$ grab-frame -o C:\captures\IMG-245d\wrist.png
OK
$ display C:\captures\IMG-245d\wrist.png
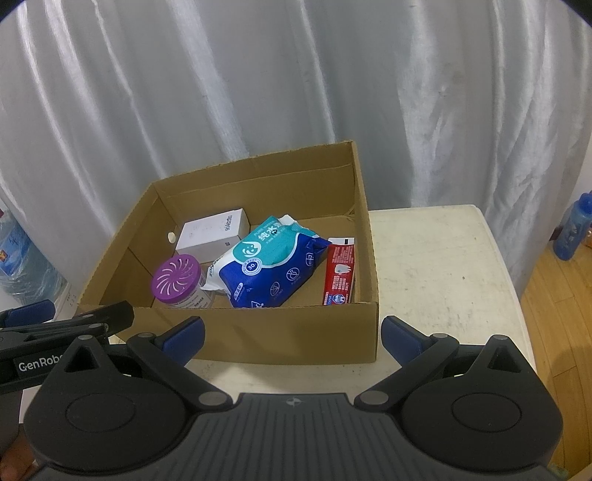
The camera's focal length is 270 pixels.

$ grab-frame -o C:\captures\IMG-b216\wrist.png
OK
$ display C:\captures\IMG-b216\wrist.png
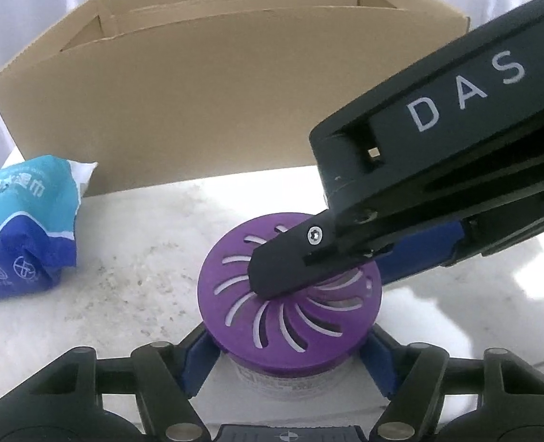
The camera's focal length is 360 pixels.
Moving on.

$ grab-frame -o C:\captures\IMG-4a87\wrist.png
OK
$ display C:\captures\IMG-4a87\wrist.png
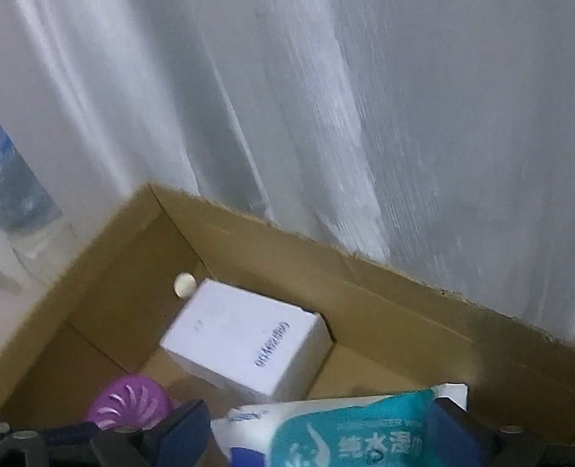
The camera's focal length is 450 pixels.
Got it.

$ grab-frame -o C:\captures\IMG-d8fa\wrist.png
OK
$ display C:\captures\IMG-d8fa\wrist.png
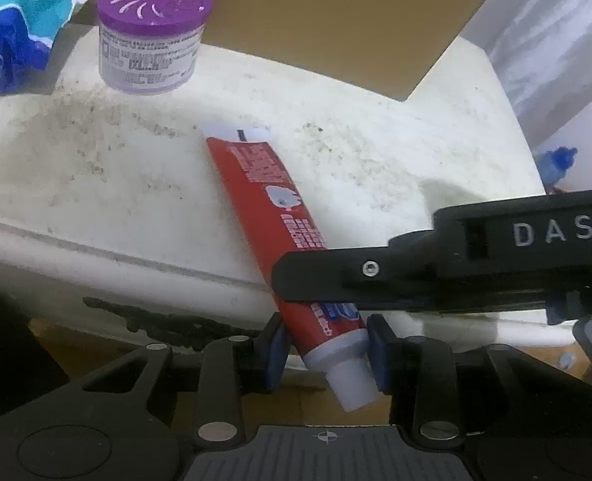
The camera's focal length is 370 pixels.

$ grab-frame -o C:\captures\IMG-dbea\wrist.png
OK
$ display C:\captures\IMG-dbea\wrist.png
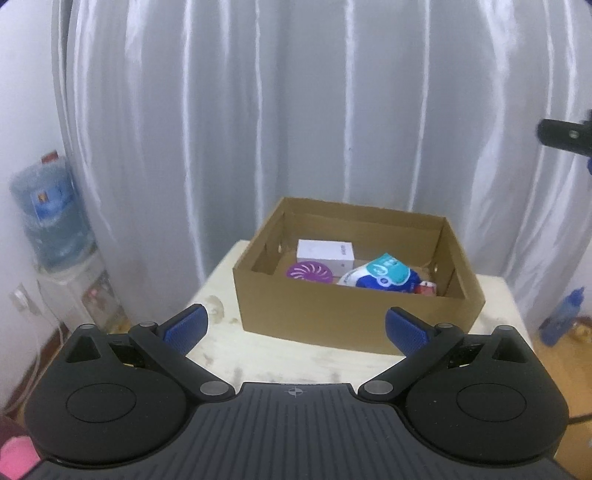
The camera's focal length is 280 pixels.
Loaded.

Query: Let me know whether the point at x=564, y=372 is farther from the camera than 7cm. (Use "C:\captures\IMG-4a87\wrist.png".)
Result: Yep
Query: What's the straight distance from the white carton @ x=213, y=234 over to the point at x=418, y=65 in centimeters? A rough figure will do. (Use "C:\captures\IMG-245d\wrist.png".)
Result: 39
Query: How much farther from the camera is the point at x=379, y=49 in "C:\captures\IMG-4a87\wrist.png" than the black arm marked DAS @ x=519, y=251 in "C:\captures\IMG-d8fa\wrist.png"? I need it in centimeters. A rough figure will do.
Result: 18
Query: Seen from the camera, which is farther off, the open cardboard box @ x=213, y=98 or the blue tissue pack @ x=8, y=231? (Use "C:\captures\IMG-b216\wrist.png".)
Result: open cardboard box
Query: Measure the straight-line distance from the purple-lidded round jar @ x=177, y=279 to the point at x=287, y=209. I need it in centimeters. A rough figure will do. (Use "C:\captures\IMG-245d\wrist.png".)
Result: 18
